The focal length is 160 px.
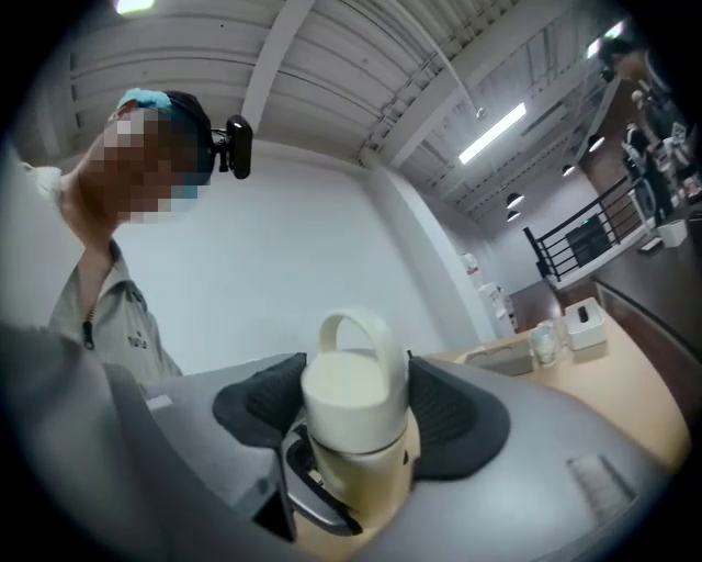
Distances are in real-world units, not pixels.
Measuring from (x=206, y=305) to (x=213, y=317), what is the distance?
0.190 feet

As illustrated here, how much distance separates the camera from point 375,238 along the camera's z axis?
132.5 cm

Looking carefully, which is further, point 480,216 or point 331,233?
point 480,216

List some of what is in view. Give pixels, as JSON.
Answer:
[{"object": "loop handle", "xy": [357, 330]}]

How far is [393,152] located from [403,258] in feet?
4.254

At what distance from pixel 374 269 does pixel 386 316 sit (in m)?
0.336

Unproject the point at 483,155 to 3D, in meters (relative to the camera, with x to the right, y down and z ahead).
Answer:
(2.438, -2.307, 2.267)

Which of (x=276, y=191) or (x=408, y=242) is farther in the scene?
(x=408, y=242)

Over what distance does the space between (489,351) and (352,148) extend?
2.222 metres

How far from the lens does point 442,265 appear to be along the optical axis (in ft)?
4.206

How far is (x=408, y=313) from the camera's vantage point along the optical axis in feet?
3.772

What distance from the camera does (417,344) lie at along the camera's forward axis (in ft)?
3.505

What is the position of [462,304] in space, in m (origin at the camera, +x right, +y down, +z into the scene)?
(0.863, 0.228, 1.194)

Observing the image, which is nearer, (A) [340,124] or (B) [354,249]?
(B) [354,249]

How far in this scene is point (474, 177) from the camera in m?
2.965

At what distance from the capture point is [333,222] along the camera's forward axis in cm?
114.9

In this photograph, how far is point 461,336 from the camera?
1.201 metres

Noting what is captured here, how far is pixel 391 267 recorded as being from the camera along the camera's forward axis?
1269 mm
